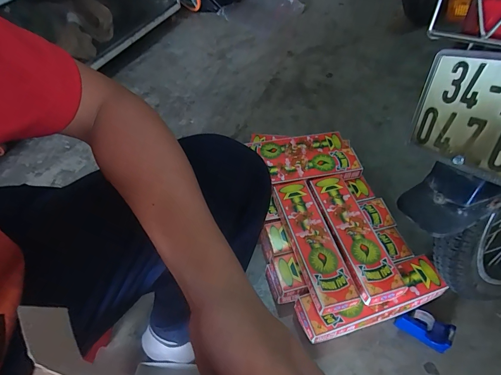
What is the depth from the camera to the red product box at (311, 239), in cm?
70.9
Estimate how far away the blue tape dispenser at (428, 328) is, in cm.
66.8
